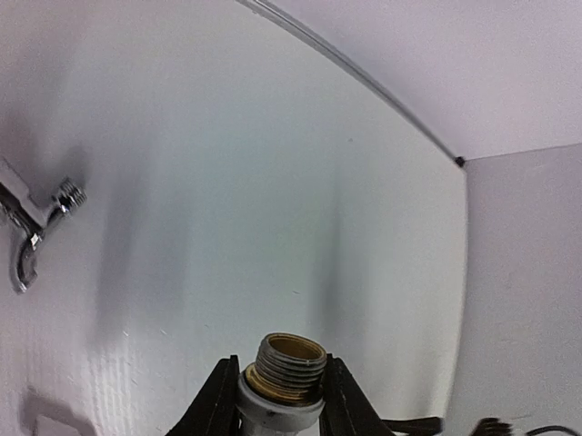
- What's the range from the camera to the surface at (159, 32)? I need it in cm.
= 21.6
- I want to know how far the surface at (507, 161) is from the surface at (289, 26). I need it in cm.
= 62.4
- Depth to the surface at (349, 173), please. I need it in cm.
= 35.9
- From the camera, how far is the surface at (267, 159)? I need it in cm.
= 28.2
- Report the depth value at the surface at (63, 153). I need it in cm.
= 16.9
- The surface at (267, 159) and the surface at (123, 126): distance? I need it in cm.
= 13.2
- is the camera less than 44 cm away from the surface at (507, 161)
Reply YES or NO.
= NO.
